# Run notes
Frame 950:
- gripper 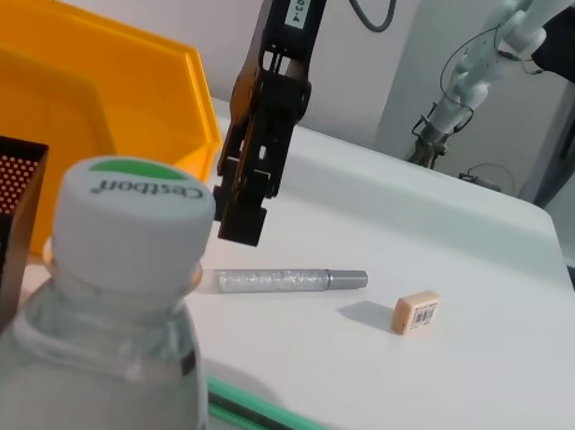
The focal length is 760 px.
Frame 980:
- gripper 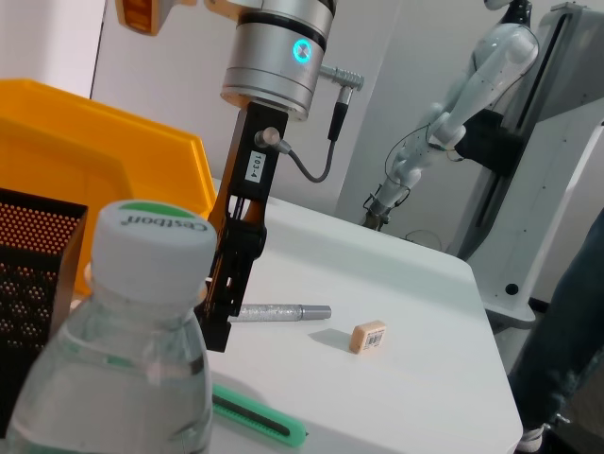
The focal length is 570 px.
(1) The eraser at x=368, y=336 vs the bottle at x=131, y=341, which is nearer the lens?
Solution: bottle
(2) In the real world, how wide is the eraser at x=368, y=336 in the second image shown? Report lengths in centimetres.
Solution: 3.2
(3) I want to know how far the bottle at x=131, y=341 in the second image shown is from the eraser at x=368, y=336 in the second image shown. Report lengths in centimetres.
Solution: 34.6
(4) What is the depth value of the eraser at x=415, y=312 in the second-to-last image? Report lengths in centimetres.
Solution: 48.3
